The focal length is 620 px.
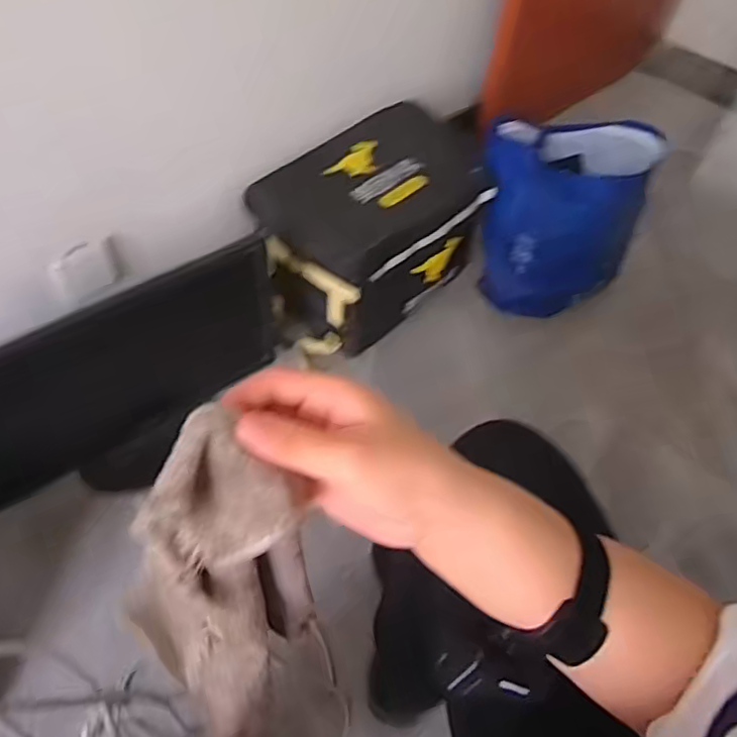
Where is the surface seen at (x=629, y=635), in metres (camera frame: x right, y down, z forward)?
(0.146, 0.149, 0.349)

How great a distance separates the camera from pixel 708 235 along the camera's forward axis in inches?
84.14

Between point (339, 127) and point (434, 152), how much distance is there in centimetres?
18.6

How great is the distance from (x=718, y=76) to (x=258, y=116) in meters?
1.601

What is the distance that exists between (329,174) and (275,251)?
7.31 inches

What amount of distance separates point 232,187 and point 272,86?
18.2 centimetres

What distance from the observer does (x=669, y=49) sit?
2.001 meters

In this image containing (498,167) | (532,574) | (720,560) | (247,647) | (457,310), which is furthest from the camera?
(457,310)

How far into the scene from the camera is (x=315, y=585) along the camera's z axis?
930 mm

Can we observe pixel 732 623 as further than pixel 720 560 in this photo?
No

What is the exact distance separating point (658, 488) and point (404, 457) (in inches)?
37.98

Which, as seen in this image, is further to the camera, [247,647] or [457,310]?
[457,310]

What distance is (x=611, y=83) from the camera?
1.594m

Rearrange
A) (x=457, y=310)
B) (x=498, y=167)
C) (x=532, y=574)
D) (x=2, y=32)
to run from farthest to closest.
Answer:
(x=457, y=310)
(x=498, y=167)
(x=2, y=32)
(x=532, y=574)

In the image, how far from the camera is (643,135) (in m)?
1.183

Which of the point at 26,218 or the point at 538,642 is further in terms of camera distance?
the point at 26,218

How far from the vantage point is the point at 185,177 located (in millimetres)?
1029

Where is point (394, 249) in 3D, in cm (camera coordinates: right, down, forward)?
(4.5, -20.7, 109.2)

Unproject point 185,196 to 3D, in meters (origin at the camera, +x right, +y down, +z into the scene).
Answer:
(-0.305, -0.287, 1.041)

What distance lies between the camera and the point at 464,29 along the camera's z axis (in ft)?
4.457

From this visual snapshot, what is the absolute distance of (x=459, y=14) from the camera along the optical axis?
4.333 feet

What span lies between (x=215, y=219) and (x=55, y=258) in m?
0.271

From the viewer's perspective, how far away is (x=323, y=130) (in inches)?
45.81
